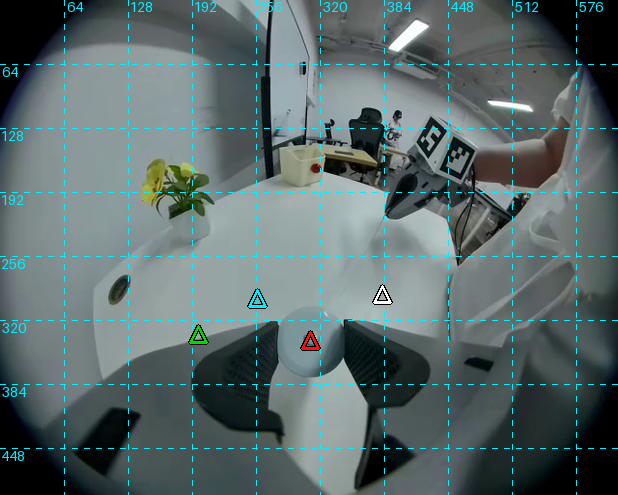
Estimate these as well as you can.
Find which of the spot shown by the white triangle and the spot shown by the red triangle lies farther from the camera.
the spot shown by the white triangle
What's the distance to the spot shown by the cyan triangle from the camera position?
around 18.0cm
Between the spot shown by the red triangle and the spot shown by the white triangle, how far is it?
around 16.4cm
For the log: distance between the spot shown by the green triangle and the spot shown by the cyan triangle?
around 8.9cm
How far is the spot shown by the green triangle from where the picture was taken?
around 13.6cm
